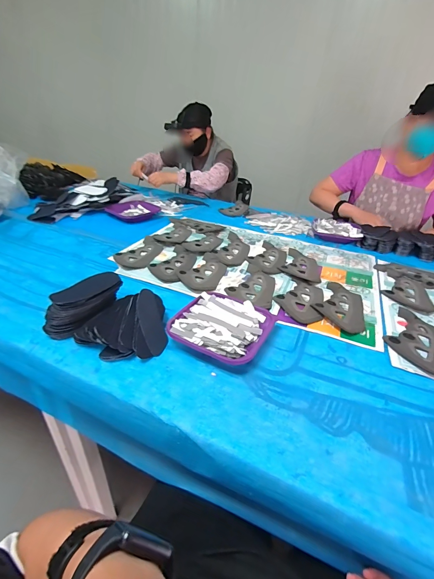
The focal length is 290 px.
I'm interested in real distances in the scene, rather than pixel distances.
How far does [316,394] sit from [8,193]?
1.341 metres

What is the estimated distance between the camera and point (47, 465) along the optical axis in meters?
1.152

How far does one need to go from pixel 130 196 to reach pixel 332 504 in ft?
4.195

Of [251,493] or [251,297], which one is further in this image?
[251,297]

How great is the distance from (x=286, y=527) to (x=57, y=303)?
21.20 inches

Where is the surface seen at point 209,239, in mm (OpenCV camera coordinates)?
(-28, -179, 1055)

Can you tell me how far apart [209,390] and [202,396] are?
0.057ft

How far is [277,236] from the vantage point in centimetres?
113.8

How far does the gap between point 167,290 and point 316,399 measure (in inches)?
17.08

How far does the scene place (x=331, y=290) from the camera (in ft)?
2.617

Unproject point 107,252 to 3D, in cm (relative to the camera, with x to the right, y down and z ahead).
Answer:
(-34.6, -11.8, 93.0)

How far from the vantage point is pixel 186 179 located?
148.2 centimetres

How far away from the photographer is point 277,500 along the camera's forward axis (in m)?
0.395

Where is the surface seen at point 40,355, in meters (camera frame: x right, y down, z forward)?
(-0.319, 0.120, 0.530)

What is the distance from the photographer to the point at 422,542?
1.108 feet

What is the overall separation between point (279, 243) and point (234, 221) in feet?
0.914

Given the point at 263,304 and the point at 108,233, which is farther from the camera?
the point at 108,233

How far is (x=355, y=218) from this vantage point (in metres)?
1.339

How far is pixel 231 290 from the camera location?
0.754 meters

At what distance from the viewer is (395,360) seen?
58.3 cm

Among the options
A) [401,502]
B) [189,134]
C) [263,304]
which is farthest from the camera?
[189,134]

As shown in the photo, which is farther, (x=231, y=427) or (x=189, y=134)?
(x=189, y=134)

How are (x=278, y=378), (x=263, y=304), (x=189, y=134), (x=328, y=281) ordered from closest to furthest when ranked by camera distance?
(x=278, y=378), (x=263, y=304), (x=328, y=281), (x=189, y=134)
